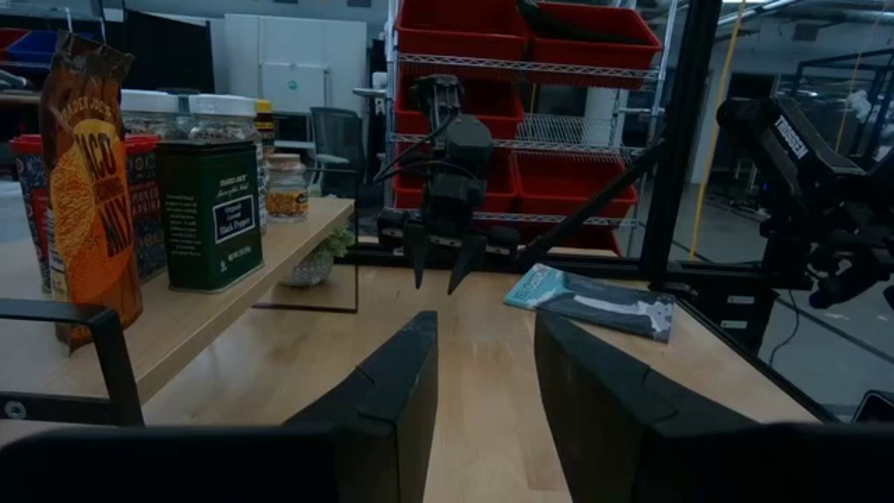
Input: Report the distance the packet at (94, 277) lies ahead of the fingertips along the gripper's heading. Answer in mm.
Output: 78
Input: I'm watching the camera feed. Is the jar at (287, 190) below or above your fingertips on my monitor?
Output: above
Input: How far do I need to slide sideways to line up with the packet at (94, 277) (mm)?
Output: 161 to the left
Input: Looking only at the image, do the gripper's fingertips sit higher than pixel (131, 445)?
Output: yes
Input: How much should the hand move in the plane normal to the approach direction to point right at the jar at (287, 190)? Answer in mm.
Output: 158 to the left, 27 down
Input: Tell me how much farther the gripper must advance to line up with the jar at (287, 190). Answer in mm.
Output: 303
